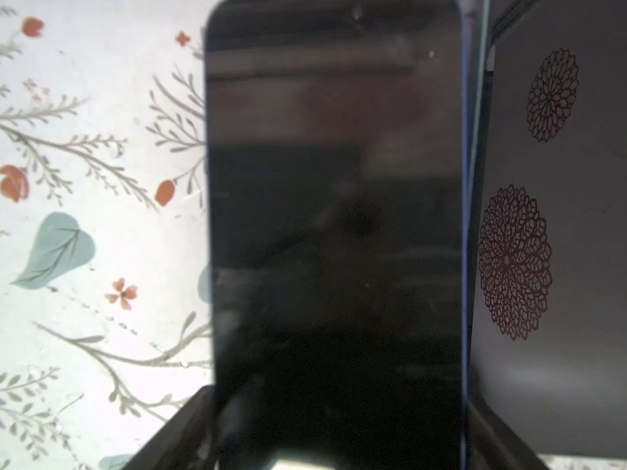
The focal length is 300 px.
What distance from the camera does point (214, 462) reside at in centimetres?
8.8

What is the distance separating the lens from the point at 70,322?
0.117 meters

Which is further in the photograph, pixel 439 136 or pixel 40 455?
pixel 40 455

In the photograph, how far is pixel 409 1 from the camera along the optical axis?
0.077 metres

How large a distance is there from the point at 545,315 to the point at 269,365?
0.283 ft

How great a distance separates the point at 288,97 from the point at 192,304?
7.3 cm

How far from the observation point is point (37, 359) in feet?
0.396

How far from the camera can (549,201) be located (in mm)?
85

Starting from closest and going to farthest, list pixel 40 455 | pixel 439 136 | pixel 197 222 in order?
1. pixel 439 136
2. pixel 197 222
3. pixel 40 455

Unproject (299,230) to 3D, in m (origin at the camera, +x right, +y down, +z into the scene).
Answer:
(-0.004, -0.001, 0.083)

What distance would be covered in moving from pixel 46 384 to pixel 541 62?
0.198 metres

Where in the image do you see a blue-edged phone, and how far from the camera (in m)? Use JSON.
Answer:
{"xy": [335, 180], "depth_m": 0.083}

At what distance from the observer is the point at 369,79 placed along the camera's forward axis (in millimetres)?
80

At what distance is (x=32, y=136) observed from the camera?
0.353 ft

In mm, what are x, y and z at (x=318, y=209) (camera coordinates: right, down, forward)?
(2, -7, 83)

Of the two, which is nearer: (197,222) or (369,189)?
(369,189)

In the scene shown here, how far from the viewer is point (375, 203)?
8.2 cm

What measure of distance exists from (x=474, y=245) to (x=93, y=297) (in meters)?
0.132
